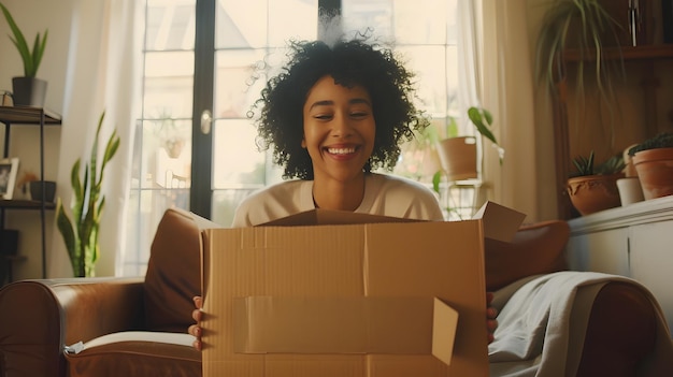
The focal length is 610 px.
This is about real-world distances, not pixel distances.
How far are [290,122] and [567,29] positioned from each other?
1694 mm

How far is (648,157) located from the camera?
175 centimetres

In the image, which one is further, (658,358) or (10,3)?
(10,3)

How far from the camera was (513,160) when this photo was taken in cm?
297

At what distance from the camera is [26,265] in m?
3.27

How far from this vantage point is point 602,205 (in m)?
2.32

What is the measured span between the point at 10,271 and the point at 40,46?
1229 mm

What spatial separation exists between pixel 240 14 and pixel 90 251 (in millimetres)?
1518

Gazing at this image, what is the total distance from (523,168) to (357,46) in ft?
5.07

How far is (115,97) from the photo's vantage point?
10.6 feet

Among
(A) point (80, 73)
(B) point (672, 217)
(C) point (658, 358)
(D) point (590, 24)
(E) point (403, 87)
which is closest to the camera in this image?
(C) point (658, 358)

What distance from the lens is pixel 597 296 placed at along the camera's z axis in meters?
1.20

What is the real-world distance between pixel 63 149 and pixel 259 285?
8.95 ft

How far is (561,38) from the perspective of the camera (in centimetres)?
280

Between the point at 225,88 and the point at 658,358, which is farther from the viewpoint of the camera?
the point at 225,88

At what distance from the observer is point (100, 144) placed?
3.14 meters

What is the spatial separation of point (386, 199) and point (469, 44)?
178 cm

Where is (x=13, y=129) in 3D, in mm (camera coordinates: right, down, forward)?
(-1784, -326, 3348)

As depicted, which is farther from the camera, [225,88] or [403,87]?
[225,88]

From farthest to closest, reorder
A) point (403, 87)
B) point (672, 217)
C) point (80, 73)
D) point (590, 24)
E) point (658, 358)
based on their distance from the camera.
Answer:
point (80, 73) > point (590, 24) > point (403, 87) > point (672, 217) > point (658, 358)

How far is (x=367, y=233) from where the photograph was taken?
83cm

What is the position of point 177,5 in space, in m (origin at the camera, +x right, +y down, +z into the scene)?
(-0.90, -1.04, 3.44)

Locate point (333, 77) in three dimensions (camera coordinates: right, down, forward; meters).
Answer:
(-0.01, -0.29, 1.56)
